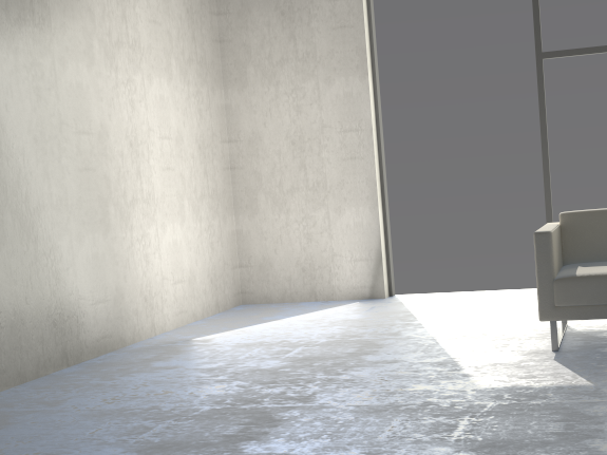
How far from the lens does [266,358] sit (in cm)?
503

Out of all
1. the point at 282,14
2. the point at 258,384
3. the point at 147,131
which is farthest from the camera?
the point at 282,14

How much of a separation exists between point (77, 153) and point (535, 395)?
312cm

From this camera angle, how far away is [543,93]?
22.5 ft

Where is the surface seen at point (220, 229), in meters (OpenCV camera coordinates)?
(-0.64, 0.02, 7.31)

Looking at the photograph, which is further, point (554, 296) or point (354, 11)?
point (354, 11)

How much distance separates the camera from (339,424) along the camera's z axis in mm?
3468

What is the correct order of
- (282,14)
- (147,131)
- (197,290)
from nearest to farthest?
(147,131), (197,290), (282,14)

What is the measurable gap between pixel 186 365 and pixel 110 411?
0.97 meters

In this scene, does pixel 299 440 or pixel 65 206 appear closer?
pixel 299 440

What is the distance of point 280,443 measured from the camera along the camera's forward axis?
3.29 metres

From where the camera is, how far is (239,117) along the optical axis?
750 cm

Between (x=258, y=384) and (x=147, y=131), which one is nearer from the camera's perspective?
(x=258, y=384)

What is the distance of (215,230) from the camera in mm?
7236

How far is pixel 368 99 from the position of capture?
23.4 feet

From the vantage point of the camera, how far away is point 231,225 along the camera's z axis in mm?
7522

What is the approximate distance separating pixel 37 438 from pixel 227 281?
3.71 meters

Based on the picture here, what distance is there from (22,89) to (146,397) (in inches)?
73.3

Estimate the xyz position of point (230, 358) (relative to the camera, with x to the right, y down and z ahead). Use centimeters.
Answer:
(-39, 71, 513)

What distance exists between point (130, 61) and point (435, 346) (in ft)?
9.15

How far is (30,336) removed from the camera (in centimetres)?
502

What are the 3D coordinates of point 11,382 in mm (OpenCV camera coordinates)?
(-1462, 782, 4845)

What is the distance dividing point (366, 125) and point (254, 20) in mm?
1218
